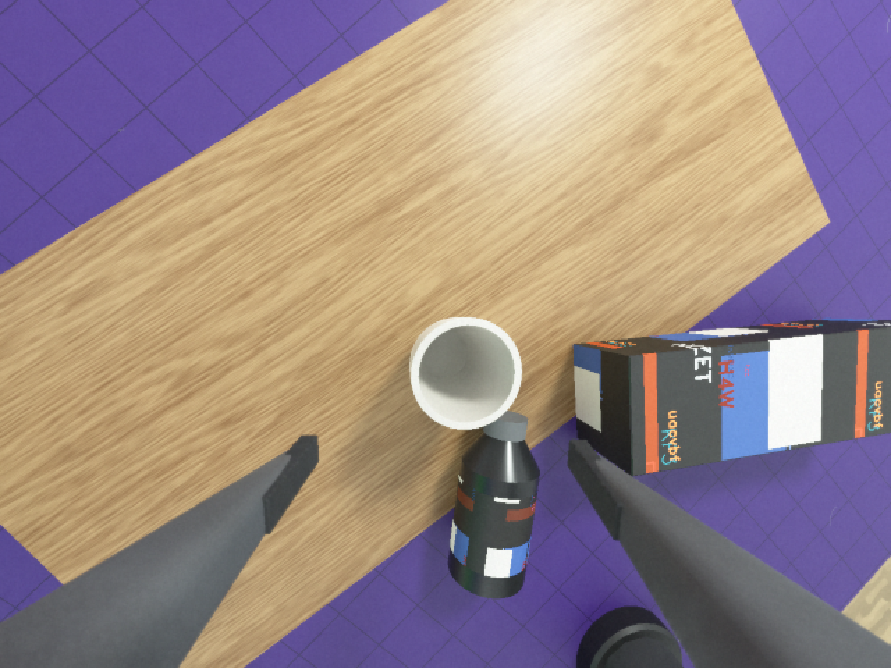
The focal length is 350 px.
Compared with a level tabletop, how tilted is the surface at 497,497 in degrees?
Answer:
18
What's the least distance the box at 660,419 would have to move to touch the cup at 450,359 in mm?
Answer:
77
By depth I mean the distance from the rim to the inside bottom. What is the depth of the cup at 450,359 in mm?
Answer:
78
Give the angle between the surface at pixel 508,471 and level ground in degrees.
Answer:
35
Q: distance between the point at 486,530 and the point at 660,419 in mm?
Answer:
133
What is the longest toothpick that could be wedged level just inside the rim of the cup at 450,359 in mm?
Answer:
51
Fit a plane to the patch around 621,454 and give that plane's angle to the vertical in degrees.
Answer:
0
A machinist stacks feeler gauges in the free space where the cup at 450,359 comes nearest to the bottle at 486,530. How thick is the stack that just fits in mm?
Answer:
23
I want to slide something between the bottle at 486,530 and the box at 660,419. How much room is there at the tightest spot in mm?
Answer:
47
